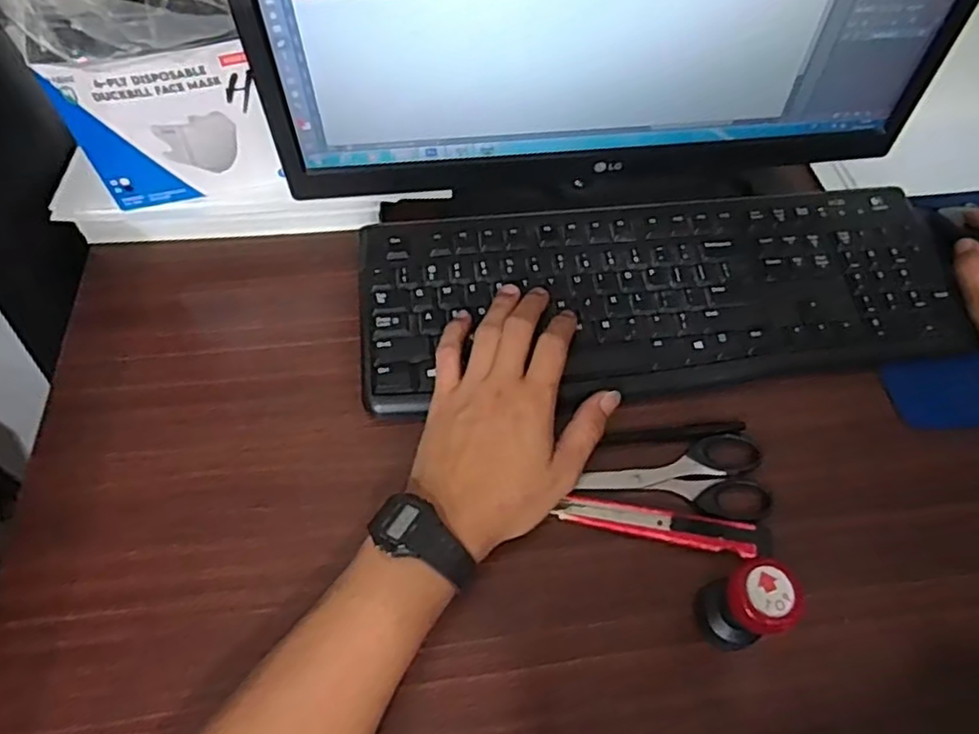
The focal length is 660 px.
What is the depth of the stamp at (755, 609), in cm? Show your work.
Edges: (702, 628), (796, 581)
Real span parallel to the image plane ≈ 5.7 cm
Span in pixels = √((796 - 702)² + (628 - 581)²) = 105 px
Distance from the camera = focal length × real span / span in pixels = 660 × 5.7 / 105 = 35.8 cm
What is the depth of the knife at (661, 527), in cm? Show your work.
Edges: (557, 506), (769, 545)
Real span parallel to the image plane ≈ 13.3 cm
Span in pixels = √((769 - 557)² + (545 - 506)²) = 216 px
Distance from the camera = focal length × real span / span in pixels = 660 × 13.3 / 216 = 40.6 cm
